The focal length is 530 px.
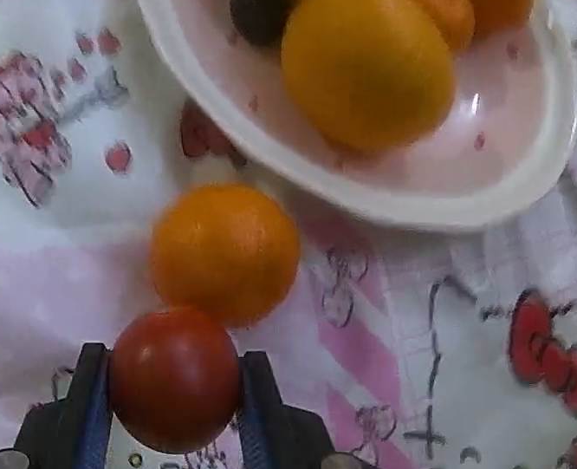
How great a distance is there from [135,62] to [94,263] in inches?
2.79

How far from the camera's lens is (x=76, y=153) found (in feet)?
0.513

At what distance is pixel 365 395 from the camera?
0.176 metres

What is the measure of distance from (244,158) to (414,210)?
2.35 inches

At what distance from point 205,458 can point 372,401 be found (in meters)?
0.059

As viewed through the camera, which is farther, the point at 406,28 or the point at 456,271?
the point at 456,271

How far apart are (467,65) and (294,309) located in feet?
0.452

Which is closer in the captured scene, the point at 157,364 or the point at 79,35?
the point at 157,364

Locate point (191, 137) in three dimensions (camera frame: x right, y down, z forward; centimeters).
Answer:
(-3.2, -3.2, 17.4)

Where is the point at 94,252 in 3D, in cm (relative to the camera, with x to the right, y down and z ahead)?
(-5.9, 0.6, 15.5)

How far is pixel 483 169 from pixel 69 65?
0.159m

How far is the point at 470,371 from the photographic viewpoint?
0.188m

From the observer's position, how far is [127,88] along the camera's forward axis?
168mm

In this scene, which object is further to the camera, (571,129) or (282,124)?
(571,129)

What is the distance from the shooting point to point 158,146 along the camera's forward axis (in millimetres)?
169

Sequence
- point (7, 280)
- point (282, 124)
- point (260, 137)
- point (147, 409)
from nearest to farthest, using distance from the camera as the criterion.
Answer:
point (147, 409) < point (7, 280) < point (260, 137) < point (282, 124)

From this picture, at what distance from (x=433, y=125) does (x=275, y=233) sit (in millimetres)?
69

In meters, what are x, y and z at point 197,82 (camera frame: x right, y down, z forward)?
(-0.027, -0.047, 0.158)

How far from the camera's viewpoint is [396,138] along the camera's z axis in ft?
0.567

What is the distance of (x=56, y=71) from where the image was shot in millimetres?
158

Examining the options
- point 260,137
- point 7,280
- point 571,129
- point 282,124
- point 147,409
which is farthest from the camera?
point 571,129

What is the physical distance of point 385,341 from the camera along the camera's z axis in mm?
183

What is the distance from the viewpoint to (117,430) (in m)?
0.145
